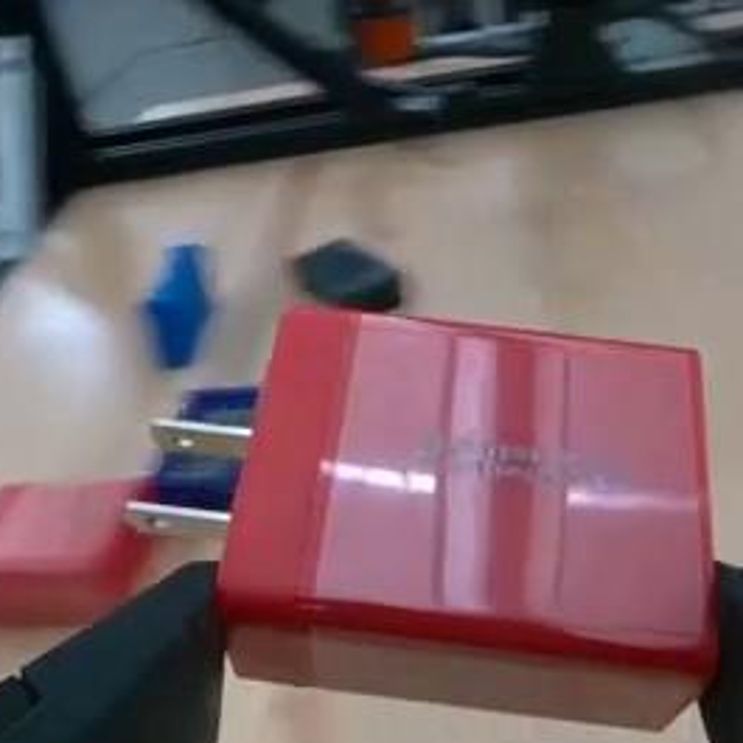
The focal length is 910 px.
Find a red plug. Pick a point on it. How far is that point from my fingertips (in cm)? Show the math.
Where the fingertips would meet: pixel (455, 600), depth ≈ 10.9 cm
Red plug: pixel (469, 567), depth ≈ 9.7 cm
Ahead = object depth − fingertip depth = 9.7 − 10.9 = -1.2 cm
Right of the fingertips ≈ 0.0 cm
Down from the fingertips ≈ -0.6 cm
Straight-line distance = √(ahead² + right² + down²) = √((-1.2)² + 0.0² + (-0.6)²) = 1.3 cm
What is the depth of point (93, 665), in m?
0.076
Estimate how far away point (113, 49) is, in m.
4.037
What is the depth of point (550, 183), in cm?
51.7
